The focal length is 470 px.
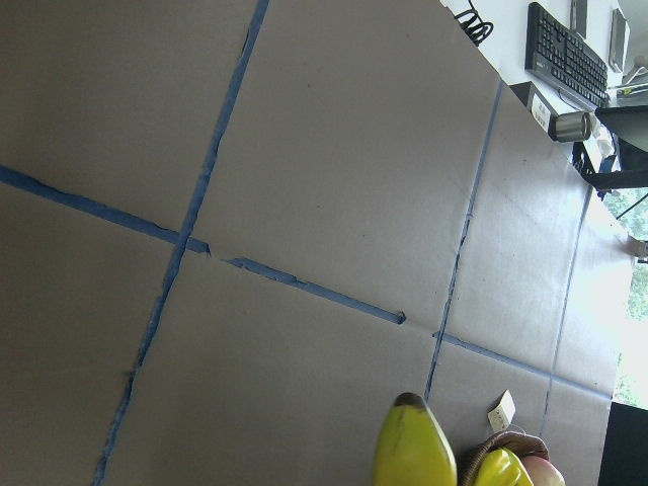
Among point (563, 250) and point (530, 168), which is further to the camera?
point (563, 250)

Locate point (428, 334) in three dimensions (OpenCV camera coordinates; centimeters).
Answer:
(13.8, 11.8, 61.8)

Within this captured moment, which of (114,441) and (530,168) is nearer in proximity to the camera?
(114,441)

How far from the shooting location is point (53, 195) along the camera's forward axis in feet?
1.039

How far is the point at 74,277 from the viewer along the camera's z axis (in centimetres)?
32.8

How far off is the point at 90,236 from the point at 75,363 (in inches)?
3.58

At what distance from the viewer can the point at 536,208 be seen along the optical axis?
80.7 cm

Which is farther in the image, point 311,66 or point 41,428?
point 311,66

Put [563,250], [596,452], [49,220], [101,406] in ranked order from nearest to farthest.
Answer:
[49,220], [101,406], [563,250], [596,452]

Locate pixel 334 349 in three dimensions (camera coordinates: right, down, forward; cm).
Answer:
(1.1, 11.2, 50.4)

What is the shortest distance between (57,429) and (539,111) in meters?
0.891

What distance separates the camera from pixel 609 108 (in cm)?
88.6

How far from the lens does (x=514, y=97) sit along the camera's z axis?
28.98 inches

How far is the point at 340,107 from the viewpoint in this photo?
1.604 feet

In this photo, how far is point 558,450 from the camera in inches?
36.90

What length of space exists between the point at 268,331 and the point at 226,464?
0.122 m

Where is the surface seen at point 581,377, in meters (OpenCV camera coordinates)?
(0.549, 0.282, 1.000)

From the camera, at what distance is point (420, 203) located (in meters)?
0.590

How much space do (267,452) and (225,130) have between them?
0.303 m

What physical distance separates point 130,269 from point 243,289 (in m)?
0.103

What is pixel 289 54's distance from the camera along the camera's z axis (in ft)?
1.445

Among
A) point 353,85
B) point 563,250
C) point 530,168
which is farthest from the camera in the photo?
point 563,250

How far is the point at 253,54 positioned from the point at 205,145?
0.318ft
